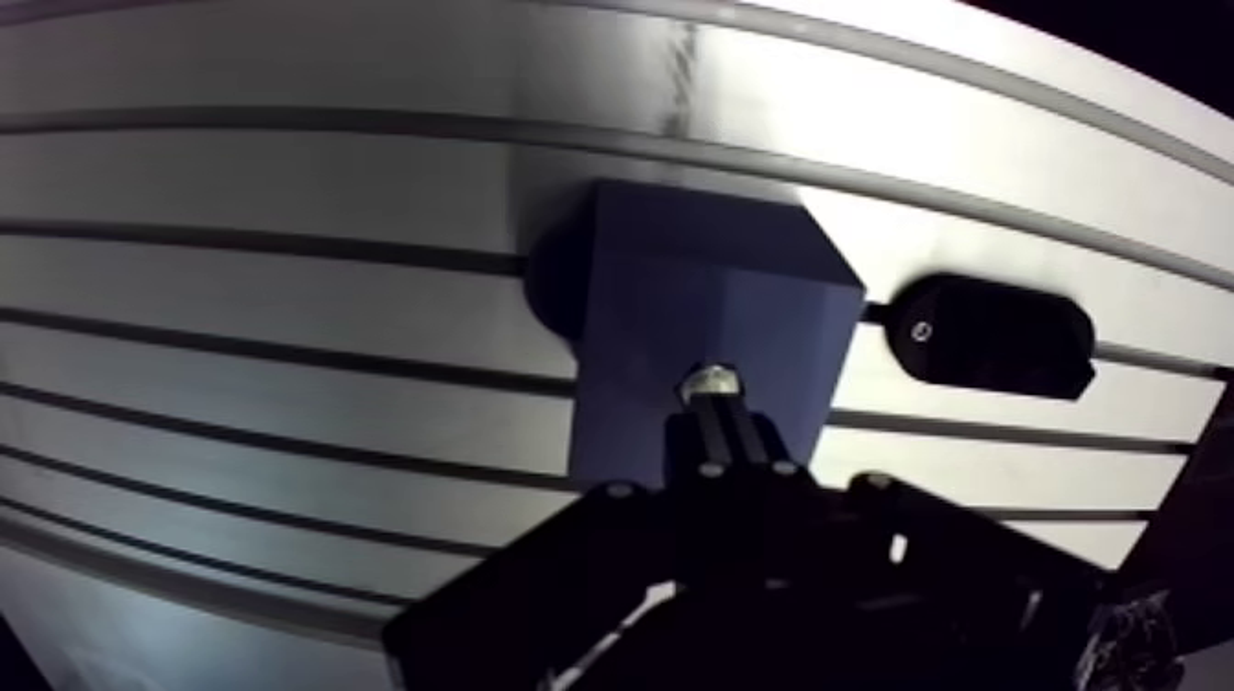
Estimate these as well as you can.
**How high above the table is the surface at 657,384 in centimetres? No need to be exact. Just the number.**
7

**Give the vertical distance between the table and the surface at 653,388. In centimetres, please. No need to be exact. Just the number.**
7

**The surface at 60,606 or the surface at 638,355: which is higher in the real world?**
surface at 638,355

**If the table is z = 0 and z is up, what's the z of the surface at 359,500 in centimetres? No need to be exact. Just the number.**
0

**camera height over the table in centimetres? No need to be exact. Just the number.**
24

